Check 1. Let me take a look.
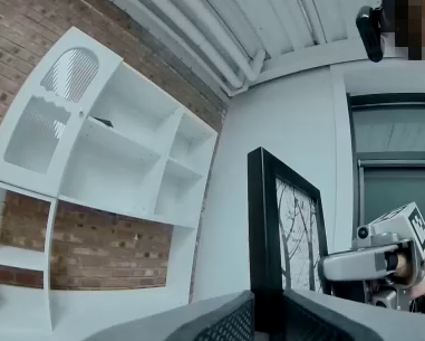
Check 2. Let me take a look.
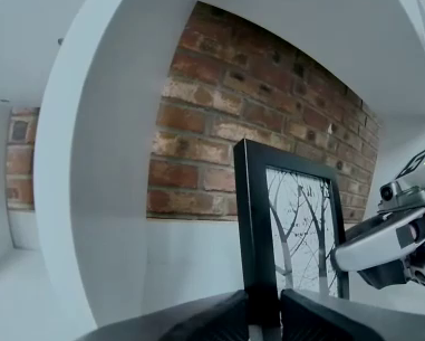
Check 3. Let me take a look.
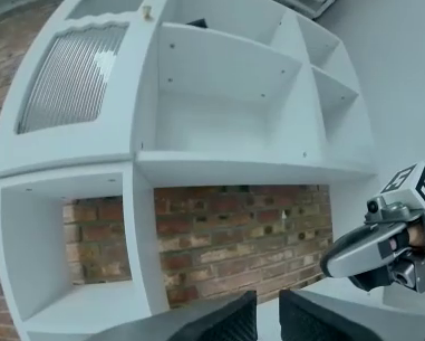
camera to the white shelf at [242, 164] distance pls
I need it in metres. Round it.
0.3 m

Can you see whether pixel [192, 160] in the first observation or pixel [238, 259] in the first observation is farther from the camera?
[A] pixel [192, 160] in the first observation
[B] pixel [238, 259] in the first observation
A

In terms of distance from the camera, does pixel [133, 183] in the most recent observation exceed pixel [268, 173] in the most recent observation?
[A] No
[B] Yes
A

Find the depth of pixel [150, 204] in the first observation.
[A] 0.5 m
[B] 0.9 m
B

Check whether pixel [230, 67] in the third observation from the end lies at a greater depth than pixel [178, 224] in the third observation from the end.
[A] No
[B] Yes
B

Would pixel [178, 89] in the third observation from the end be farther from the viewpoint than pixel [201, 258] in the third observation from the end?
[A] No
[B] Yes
B

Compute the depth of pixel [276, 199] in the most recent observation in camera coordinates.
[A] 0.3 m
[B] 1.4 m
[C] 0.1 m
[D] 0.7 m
D

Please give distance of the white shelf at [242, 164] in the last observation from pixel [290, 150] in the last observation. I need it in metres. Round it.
0.2 m

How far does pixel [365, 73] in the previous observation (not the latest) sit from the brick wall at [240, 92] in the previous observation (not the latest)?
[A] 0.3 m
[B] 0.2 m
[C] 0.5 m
A

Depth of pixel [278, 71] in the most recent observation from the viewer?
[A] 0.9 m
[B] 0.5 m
B

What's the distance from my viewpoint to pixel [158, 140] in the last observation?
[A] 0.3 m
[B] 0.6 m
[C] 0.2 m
B

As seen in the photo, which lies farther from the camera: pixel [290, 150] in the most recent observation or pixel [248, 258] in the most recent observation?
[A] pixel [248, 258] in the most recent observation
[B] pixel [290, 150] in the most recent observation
A

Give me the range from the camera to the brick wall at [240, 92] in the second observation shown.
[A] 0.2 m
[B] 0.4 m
B

